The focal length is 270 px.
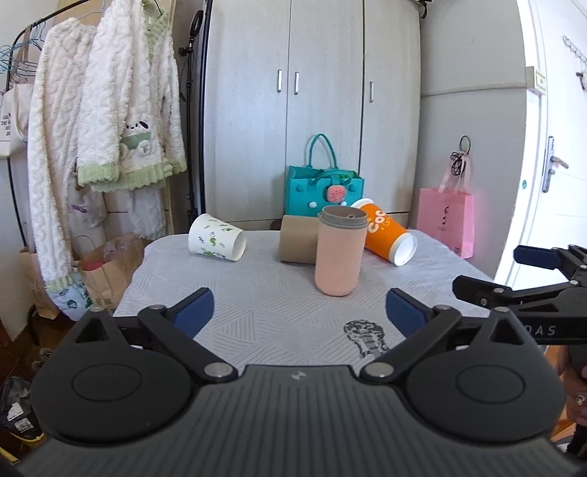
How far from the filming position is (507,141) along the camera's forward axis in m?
0.738

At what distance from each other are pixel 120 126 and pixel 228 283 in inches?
21.40

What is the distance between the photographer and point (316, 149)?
3.757ft

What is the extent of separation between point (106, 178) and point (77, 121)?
33.6 cm

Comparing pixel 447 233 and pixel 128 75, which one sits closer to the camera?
pixel 128 75

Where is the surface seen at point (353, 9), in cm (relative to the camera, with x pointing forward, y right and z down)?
(95.7, 26.4, -101.1)

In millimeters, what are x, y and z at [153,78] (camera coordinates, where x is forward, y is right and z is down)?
(720, -472, -492)

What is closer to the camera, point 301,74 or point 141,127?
point 141,127

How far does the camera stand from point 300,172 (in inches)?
42.89

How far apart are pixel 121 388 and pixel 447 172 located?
1253 mm

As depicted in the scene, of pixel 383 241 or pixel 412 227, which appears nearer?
pixel 383 241

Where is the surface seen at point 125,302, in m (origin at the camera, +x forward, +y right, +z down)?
(0.300, -0.225, 0.100)

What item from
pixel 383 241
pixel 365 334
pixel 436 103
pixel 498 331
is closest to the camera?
pixel 498 331

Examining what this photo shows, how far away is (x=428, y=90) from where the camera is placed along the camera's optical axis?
1.168 metres

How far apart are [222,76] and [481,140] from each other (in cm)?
106.7

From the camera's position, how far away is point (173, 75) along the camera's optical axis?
835 millimetres

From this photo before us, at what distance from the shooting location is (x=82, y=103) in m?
0.489

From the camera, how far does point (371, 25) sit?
3.304 ft

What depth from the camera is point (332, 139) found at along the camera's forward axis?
1.161 metres

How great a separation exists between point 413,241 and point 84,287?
114.7cm

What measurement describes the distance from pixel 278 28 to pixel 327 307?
110.6 centimetres

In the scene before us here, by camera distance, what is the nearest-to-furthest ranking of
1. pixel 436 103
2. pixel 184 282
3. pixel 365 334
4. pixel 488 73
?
pixel 365 334, pixel 184 282, pixel 488 73, pixel 436 103

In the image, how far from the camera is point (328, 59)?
1030 millimetres
